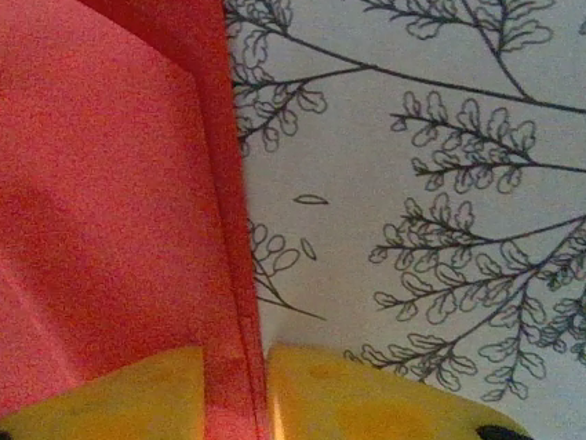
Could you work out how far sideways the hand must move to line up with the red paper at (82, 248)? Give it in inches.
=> 1 inch left
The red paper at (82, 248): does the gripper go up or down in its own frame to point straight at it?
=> Up
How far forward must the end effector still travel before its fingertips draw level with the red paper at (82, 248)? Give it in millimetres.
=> Around 8 millimetres
